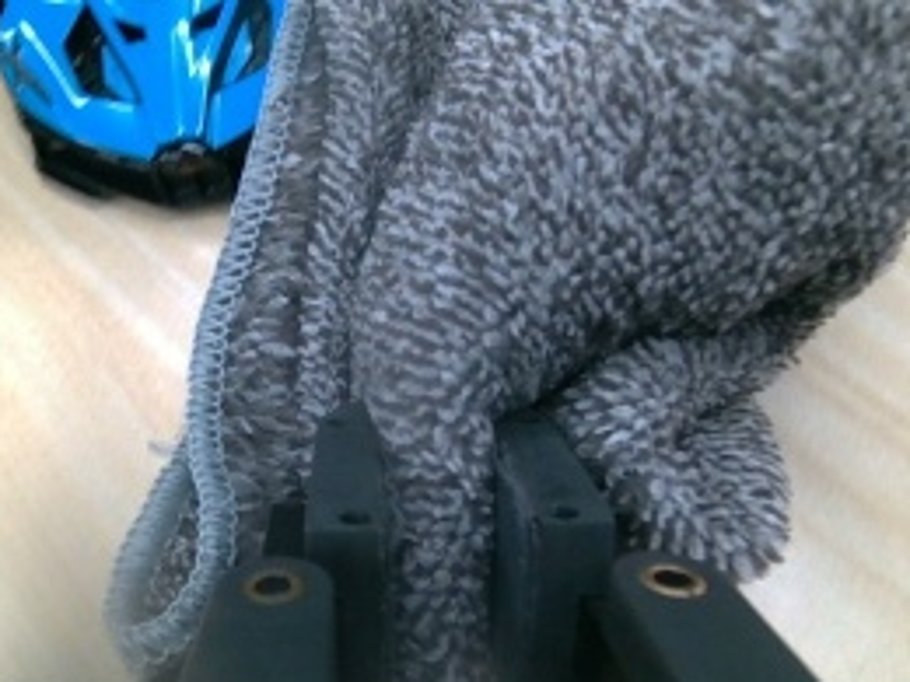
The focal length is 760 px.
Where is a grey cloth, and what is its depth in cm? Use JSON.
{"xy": [603, 229], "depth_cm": 7.9}
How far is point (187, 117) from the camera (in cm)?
13.7
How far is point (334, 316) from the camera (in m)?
0.09
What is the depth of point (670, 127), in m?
0.08
